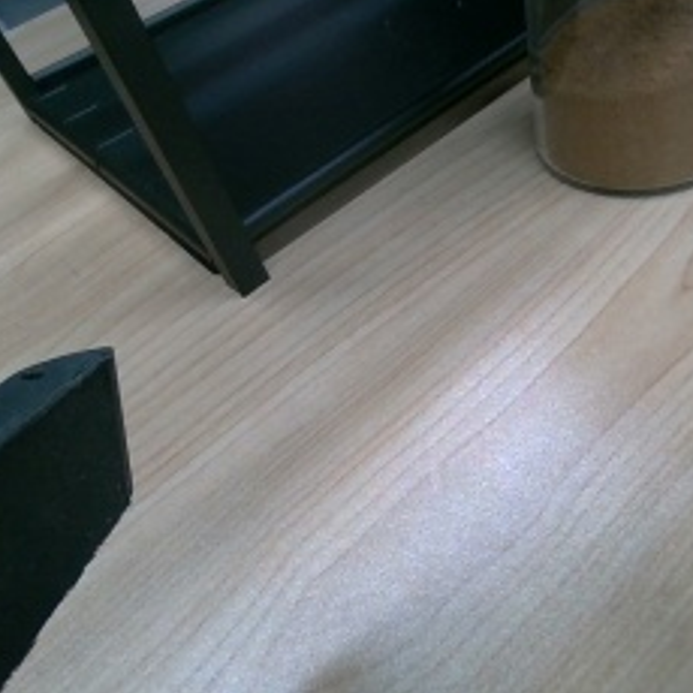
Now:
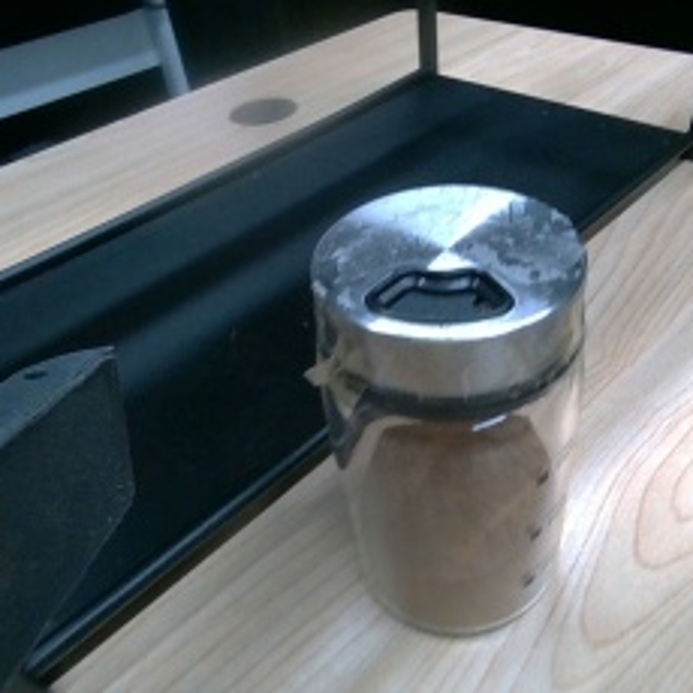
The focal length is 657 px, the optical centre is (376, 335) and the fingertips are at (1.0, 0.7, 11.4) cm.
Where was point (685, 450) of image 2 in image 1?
out of view
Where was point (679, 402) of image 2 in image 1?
out of view
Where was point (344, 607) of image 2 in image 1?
[531, 189]
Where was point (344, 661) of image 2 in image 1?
[535, 224]
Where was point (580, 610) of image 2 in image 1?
out of view
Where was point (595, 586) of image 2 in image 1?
out of view
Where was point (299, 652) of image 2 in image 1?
[489, 222]
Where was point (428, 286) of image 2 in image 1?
out of view
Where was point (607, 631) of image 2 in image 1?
out of view
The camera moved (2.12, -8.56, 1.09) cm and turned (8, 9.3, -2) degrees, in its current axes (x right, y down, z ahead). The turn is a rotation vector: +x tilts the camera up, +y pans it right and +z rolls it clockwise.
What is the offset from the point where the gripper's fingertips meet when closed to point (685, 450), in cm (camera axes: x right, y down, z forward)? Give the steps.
Match in image 1: out of view, so can't triangulate
Estimated depth ≈ 20.2 cm
Right of the camera = (x − centre x) × depth / focal length = (685 − 376) × 20.2 / 657 = 9.5 cm
Down from the camera = (y − centre y) × depth / focal length = (450 − 335) × 20.2 / 657 = 3.5 cm
Offset = (right, down, depth) − fingertips = (9.5, 3.5, 20.2) − (1.0, 0.7, 11.4) = (8.5, 2.8, 8.8) cm
Between the fingers? no
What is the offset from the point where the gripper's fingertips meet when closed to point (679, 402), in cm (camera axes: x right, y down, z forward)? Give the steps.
Match in image 1: out of view, so can't triangulate
Estimated depth ≈ 21.8 cm
Right of the camera = (x − centre x) × depth / focal length = (679 − 376) × 21.8 / 657 = 10.1 cm
Down from the camera = (y − centre y) × depth / focal length = (402 − 335) × 21.8 / 657 = 2.2 cm
Offset = (right, down, depth) − fingertips = (10.1, 2.2, 21.8) − (1.0, 0.7, 11.4) = (9.1, 1.5, 10.4) cm
Between the fingers? no
